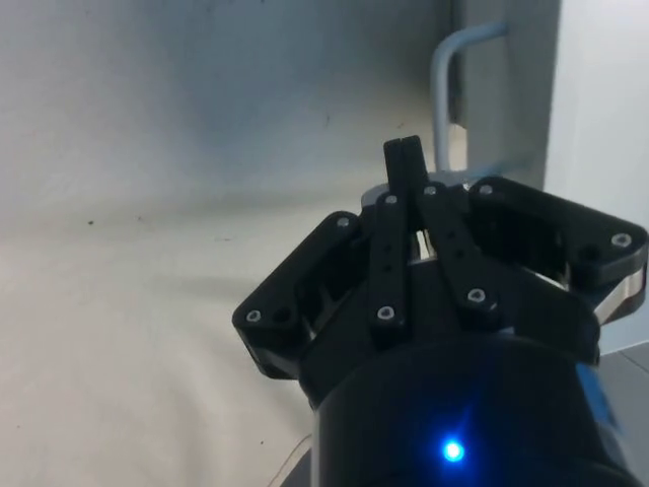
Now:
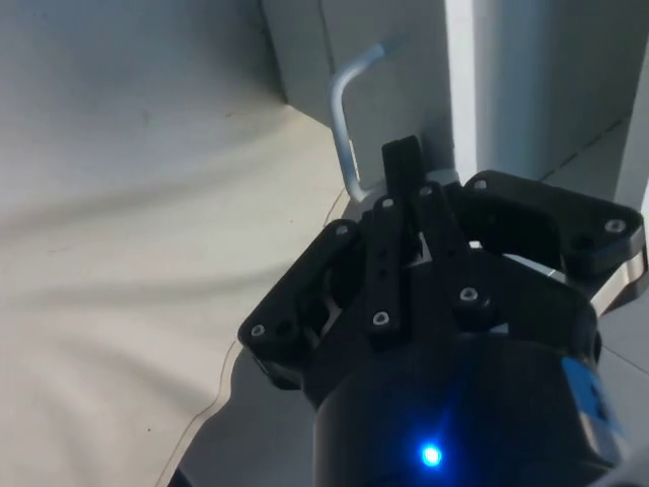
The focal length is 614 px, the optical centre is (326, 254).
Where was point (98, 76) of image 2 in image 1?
[296, 69]
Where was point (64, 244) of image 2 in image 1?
[230, 233]
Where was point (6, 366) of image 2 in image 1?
[153, 350]
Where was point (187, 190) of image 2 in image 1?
[348, 196]
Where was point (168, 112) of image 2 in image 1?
[349, 114]
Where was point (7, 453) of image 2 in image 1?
[133, 441]
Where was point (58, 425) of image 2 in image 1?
[184, 420]
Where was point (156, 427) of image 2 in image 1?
[269, 440]
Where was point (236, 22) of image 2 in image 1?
[428, 32]
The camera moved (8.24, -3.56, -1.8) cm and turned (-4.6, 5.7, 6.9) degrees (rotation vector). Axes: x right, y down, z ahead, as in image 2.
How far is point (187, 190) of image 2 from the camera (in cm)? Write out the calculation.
In image 1: (348, 196)
Lens distortion: small
Without the rotation = (348, 196) rotated by (4.6, -5.7, -6.9) degrees = (277, 147)
Disparity in x = 277 - 187 = 90 px
Pixels from centre = 277 - 326 = -49 px
Depth = (focal length * move right - pixels from centre * move ahead) / disparity = (614 * 8.24 - (-49) * (-1.8)) / 90 = (5059.36 - 88.2) / 90 = 4971.16 / 90 = 55.2 cm
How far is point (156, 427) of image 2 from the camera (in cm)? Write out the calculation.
In image 1: (269, 440)
Lens distortion: small
Without the rotation = (269, 440) rotated by (4.6, -5.7, -6.9) degrees = (228, 398)
Disparity in x = 228 - 156 = 72 px
Pixels from centre = 228 - 326 = -98 px
Depth = (focal length * move right - pixels from centre * move ahead) / disparity = (614 * 8.24 - (-98) * (-1.8)) / 72 = (5059.36 - 176.4) / 72 = 4882.96 / 72 = 67.8 cm
